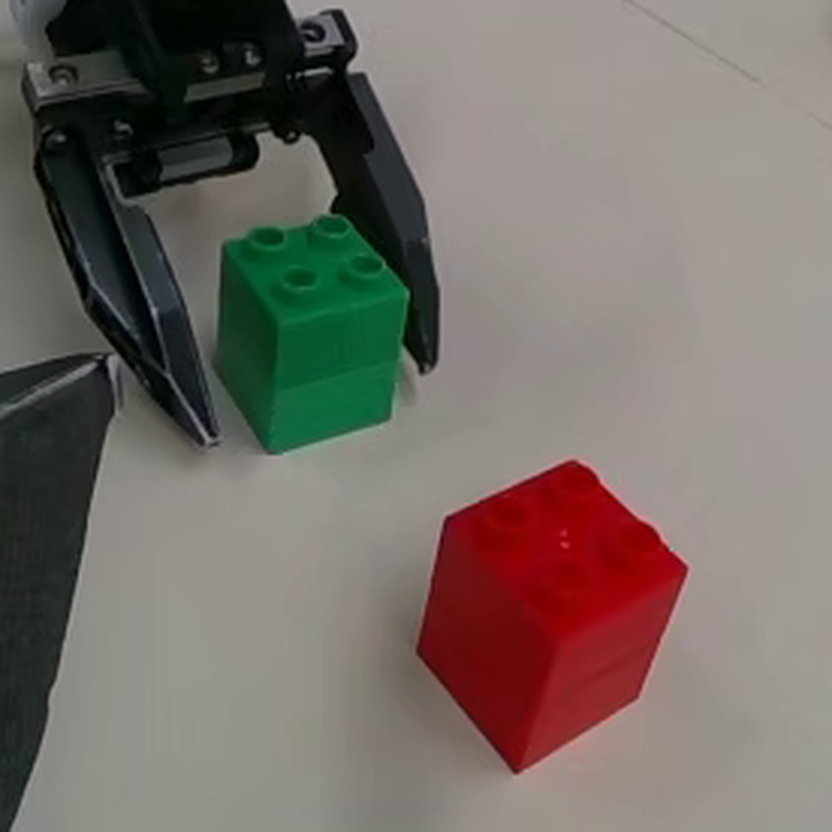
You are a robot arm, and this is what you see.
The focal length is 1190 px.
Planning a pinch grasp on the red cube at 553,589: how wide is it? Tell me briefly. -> Best guess: 46 millimeters.
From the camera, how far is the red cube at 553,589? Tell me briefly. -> Approximately 190 millimeters.
